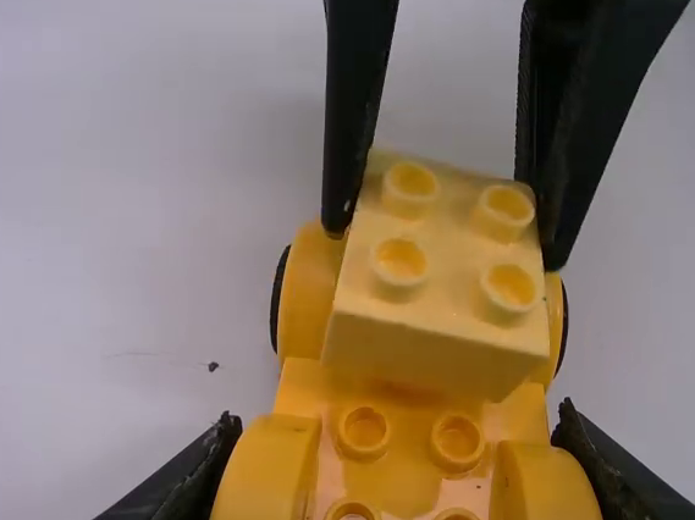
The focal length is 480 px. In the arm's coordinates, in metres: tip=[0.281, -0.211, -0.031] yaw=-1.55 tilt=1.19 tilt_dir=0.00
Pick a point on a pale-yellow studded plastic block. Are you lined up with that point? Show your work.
Pale-yellow studded plastic block: at (440, 309)
Where the gripper would land if it went straight down: (386, 443)
Offset right in the picture ≈ 0.007 m
Offset up in the picture ≈ 0.008 m
Picture right, in the arm's axes = (cos(yaw), sin(yaw)) = (cos(-1.55), sin(-1.55)) = (0.021, -1.000)
Picture up, in the arm's axes = (-sin(yaw), cos(yaw)) = (1.000, 0.021)
Move = offset right × picture right + offset up × picture up = 0.007 × (0.021, -1.000) + 0.008 × (1.000, 0.021) = (0.008, -0.007) m
New position = tip + move = (0.281, -0.211) + (0.008, -0.007) = (0.289, -0.218) m
Distance to move = √(0.008² + (-0.007)²) = 0.011 m
Lined up (within 0.02 m)? 0.011 < 0.02, so yes
